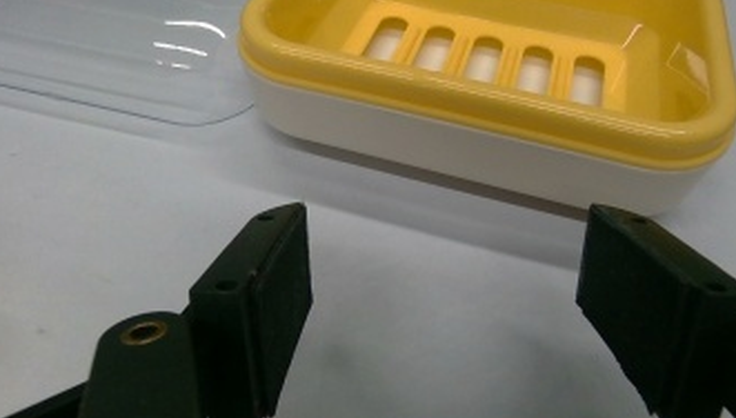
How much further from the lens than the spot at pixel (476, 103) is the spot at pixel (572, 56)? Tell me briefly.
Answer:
Estimated 5.0cm.
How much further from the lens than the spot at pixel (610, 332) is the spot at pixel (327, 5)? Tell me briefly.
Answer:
Estimated 8.3cm.
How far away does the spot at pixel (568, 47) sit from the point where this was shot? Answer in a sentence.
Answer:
It's 16.5cm away.
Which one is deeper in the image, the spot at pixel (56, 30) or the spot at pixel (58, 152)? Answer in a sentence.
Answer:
The farther one is the spot at pixel (56, 30).
